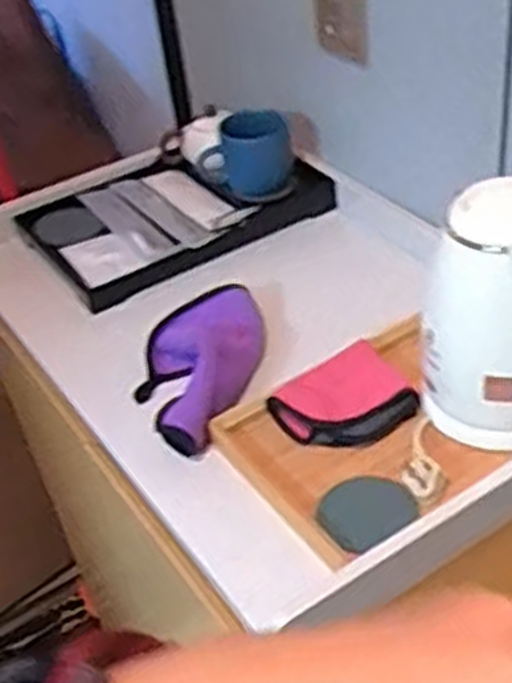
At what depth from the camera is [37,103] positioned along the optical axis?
145.1cm

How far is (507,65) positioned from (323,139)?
330 millimetres

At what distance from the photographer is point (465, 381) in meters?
0.757

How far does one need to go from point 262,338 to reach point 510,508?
31.1 centimetres

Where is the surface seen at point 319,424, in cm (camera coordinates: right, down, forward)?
(5.6, 7.3, 81.3)

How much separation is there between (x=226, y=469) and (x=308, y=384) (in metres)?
0.108

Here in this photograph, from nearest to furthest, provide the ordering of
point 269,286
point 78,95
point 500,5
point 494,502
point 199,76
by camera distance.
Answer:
point 494,502, point 500,5, point 269,286, point 199,76, point 78,95

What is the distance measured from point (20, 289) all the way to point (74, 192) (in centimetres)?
18.5

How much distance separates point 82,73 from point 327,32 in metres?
0.681

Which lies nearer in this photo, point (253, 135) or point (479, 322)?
point (479, 322)

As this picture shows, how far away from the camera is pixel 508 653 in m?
0.210

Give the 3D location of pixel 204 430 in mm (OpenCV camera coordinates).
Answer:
(-46, 80, 836)

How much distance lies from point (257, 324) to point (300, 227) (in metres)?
0.236

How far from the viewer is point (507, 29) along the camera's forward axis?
82.4cm

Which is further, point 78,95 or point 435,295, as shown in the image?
point 78,95

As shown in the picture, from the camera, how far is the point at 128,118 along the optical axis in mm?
1546

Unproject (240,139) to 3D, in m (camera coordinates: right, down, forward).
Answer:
(-0.017, -0.237, 1.117)

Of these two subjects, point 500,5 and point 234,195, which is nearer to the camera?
point 500,5

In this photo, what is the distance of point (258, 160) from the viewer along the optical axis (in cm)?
112.7

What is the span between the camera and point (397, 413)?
2.685ft

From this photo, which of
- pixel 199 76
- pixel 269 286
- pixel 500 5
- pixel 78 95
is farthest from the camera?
pixel 78 95

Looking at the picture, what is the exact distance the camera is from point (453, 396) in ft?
2.526

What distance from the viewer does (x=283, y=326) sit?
39.65 inches
